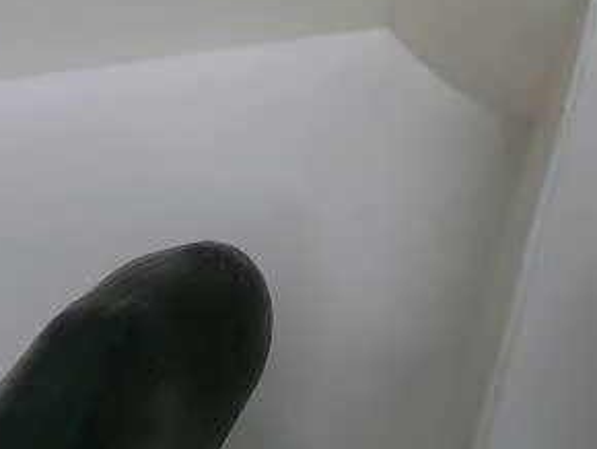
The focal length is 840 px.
Operator: What is the distance between the camera and the surface at (114, 380)? Roughly is fine.
Robot: Relative to the camera, the surface at (114, 380) sits at a depth of 0.07 meters.
Operator: Give the depth of the surface at (536, 75) relative to the camera. Roughly is fine.
Robot: The range from the camera to the surface at (536, 75) is 0.13 meters.
Operator: Give me the range from the camera to the surface at (420, 283). Roughly is fine.
Robot: In camera coordinates, the surface at (420, 283) has a depth of 0.12 meters.
Operator: Distance of the surface at (390, 279) from the lens? Roughly is fine.
Robot: The scene depth at the surface at (390, 279) is 0.12 meters.
Operator: Please report the distance between the lens and the surface at (106, 412). Roughly is fine.
Robot: The distance from the camera to the surface at (106, 412) comes out to 0.07 meters.
Operator: From this vantage point, how far off is the surface at (184, 174)? Roughly is fine.
Robot: In camera coordinates, the surface at (184, 174) has a depth of 0.14 meters.
Operator: Please tell me the depth of the surface at (46, 182) as seen from the camera. Roughly is fine.
Robot: The z-distance from the camera to the surface at (46, 182) is 0.14 meters.
